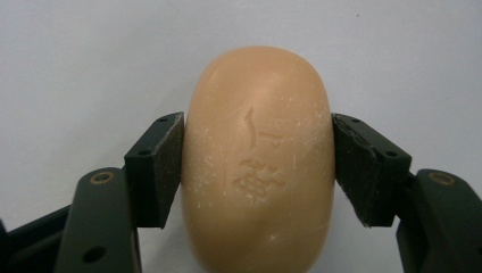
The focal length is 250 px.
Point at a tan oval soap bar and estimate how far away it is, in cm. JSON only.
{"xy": [258, 178], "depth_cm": 8.1}
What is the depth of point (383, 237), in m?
0.118
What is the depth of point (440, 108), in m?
0.132
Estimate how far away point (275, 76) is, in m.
0.092
